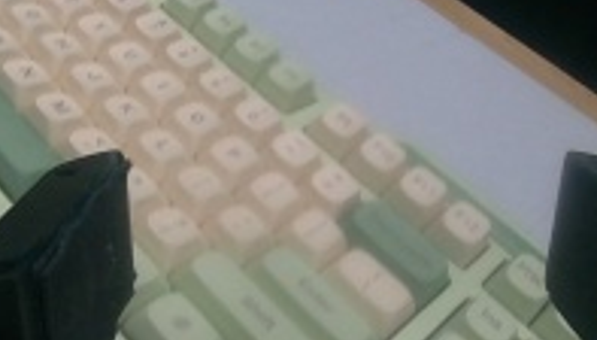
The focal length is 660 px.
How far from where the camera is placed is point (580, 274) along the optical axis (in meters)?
0.093

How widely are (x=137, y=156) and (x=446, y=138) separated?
7.13 inches

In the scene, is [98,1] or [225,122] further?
[98,1]

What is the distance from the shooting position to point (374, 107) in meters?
0.333

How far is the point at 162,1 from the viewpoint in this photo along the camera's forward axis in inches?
10.91

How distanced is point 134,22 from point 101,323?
18.5 centimetres

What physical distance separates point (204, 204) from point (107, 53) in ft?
0.247

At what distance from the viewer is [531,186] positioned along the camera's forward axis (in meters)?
0.333

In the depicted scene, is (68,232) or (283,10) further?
(283,10)

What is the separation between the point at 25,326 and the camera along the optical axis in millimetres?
67

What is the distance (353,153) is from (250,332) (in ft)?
0.289

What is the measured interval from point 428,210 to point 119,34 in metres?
0.129

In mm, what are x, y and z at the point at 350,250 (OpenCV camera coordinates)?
(16, 25, 208)

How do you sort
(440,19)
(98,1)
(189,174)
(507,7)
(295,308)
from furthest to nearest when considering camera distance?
(507,7), (440,19), (98,1), (189,174), (295,308)

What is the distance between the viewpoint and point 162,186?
0.203 m

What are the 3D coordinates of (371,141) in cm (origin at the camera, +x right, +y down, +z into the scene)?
(2.6, -1.0, 23.7)

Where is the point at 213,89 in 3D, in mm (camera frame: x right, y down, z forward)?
(-30, -29, 235)

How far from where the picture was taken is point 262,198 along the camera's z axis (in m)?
0.207

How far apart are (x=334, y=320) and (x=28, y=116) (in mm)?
113

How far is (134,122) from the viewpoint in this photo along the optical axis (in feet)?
0.694

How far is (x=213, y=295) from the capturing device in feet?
0.569

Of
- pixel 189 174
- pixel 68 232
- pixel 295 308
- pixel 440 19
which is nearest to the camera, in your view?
pixel 68 232

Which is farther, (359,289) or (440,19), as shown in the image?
(440,19)
